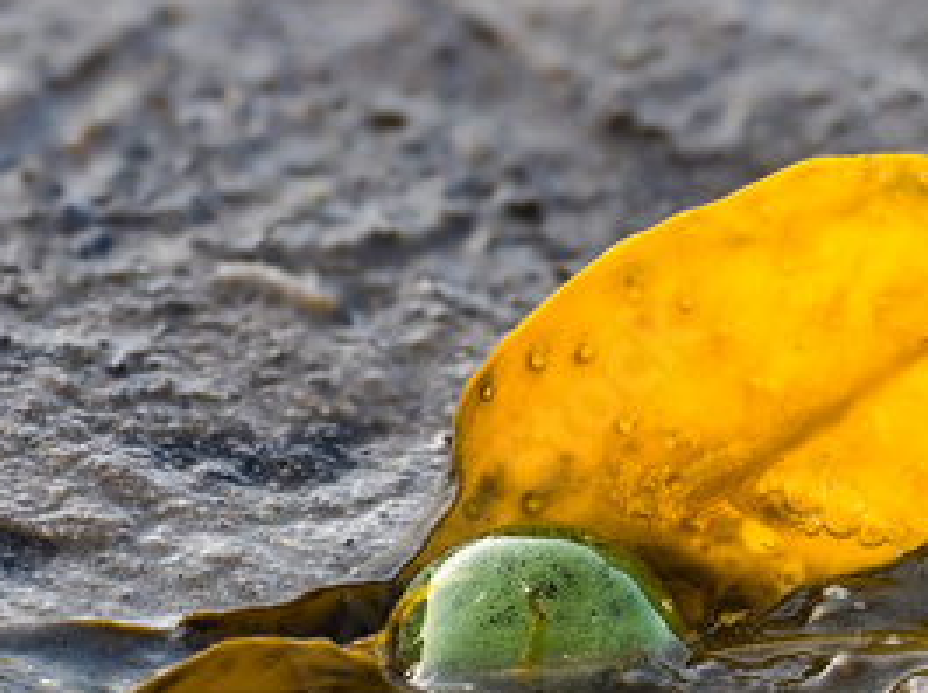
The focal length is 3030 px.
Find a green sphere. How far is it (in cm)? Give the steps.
Position in the image: (534, 610)
Edge pixels: (393, 617), (670, 603)
Size in pixels = √((670 − 393)² + (617 − 603)²) = 277 px
Actual size ≈ 1.5 cm
Distance = focal length × actual size / size in pixels = 3030 × 1.5 / 277 = 16.4 cm
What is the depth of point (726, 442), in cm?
16.6
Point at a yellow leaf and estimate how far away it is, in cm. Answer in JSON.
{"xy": [803, 372], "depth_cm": 16.5}
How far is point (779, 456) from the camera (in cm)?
16.7
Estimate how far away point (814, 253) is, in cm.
16.3
